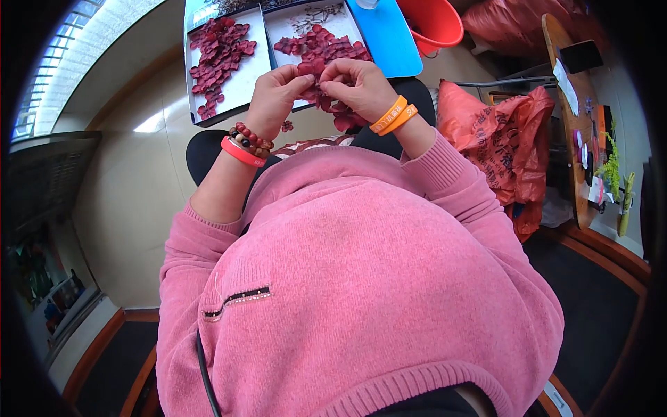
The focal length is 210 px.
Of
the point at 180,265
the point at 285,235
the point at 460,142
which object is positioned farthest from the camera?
the point at 460,142

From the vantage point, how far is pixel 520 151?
45.5 cm

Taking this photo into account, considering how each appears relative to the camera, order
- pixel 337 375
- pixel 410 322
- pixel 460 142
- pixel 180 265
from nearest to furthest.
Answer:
pixel 337 375
pixel 410 322
pixel 180 265
pixel 460 142

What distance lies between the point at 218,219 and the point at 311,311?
0.617 ft

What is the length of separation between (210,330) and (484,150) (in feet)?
2.573

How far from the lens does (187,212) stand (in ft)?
0.780

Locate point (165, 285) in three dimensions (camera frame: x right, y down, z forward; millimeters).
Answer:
(-206, 92, 191)

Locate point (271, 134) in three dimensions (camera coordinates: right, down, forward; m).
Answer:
(-0.077, -0.099, 0.252)

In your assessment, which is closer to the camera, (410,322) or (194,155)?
(410,322)

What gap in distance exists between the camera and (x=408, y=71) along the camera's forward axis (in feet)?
1.409

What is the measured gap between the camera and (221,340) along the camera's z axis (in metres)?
0.106

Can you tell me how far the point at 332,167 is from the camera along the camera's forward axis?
0.287m

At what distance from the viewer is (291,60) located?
1.298 ft

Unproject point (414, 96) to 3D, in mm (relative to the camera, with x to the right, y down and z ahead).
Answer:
(214, -299, 463)

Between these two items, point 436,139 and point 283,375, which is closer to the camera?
point 283,375

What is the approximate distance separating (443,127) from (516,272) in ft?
2.090

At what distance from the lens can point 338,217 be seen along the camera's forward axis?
0.170 metres

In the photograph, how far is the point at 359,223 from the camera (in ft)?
0.553

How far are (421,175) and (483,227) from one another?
0.372 ft

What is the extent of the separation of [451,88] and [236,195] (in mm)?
865

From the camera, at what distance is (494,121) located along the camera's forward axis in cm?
48.3

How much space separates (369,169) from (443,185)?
0.108m
